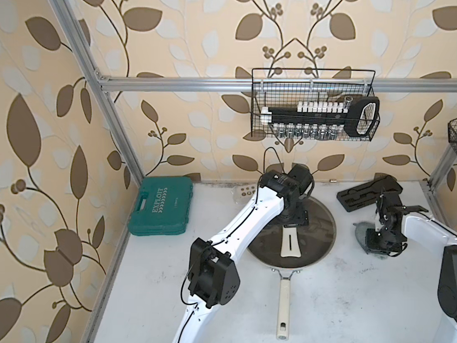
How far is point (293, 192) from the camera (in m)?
0.677
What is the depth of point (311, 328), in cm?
86.8
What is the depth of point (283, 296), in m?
0.819
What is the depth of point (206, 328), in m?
0.652
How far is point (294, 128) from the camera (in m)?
0.879
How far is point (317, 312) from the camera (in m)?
0.897
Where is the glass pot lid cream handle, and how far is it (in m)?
(285, 247), 0.870 m
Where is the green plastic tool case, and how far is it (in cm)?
(164, 204), 109.2 cm
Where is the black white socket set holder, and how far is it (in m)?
(309, 120), 0.872 m
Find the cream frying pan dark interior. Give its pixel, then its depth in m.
(284, 269), 0.910 m
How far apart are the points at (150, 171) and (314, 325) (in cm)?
86.3
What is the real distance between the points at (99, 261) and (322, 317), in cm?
72.1
